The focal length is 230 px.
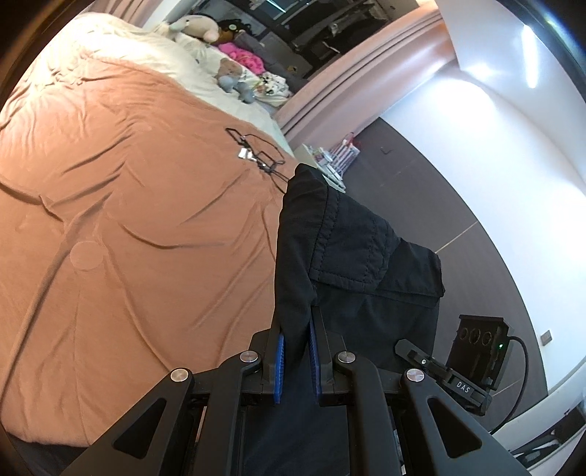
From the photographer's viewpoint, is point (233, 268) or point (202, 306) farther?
point (233, 268)

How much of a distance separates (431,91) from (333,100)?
1045mm

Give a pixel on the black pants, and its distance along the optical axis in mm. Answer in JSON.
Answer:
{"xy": [341, 253], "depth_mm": 132}

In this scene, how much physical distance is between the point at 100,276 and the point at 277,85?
1.70 m

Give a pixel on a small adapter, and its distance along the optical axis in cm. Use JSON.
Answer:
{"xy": [245, 153], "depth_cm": 66.7}

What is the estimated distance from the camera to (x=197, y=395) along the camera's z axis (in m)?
0.06

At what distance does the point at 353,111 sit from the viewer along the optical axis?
153.9 centimetres

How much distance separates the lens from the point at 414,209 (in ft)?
4.74

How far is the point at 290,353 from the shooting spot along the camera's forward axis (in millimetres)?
105

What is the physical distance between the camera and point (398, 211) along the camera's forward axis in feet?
5.01

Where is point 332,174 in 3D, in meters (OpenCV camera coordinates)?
(0.322, -0.661, 1.753)

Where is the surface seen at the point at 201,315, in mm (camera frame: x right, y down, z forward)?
(-121, 79, 276)

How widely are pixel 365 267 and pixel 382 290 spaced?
0.03 m

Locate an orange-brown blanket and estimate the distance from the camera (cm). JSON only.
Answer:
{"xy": [128, 205], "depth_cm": 28.3}

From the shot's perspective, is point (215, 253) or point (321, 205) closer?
point (321, 205)

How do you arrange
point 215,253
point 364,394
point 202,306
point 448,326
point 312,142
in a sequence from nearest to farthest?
point 364,394
point 202,306
point 215,253
point 448,326
point 312,142

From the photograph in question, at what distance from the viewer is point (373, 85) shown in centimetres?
134.5

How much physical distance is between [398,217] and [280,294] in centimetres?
163.4

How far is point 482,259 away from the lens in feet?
3.54

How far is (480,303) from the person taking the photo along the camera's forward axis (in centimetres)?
103.8
